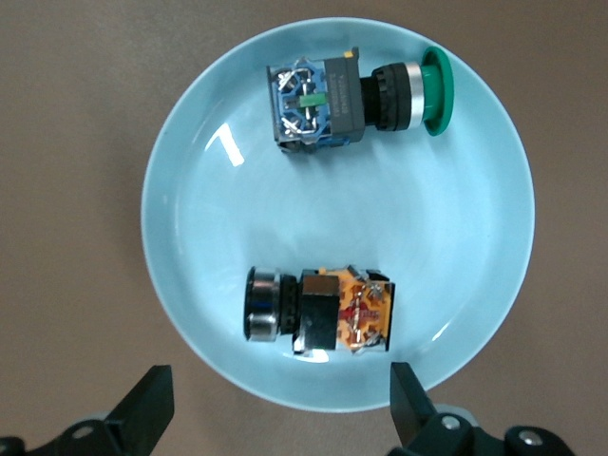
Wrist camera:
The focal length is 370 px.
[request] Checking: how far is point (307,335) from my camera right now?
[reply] Looking through the camera, point (307,335) is about 16.5 cm away.
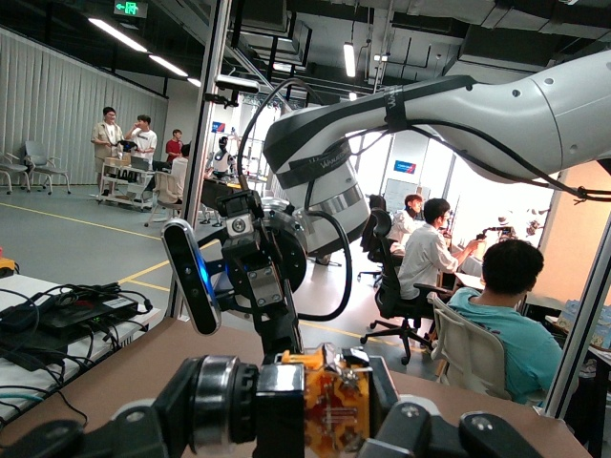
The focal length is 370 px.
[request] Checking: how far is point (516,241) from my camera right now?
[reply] Looking through the camera, point (516,241) is about 153.7 cm away.
